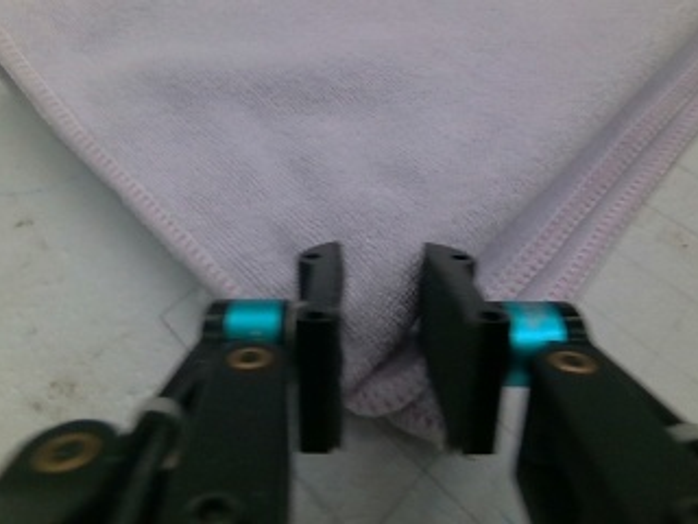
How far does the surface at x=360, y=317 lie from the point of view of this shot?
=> Approximately 9.5 centimetres.
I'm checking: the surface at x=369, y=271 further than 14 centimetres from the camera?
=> no
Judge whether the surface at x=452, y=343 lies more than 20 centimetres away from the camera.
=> no
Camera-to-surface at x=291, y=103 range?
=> Somewhere near 13.6 centimetres.
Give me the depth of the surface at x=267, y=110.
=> Maybe 13.4 centimetres.
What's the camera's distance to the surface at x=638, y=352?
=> 11.4 centimetres or so.
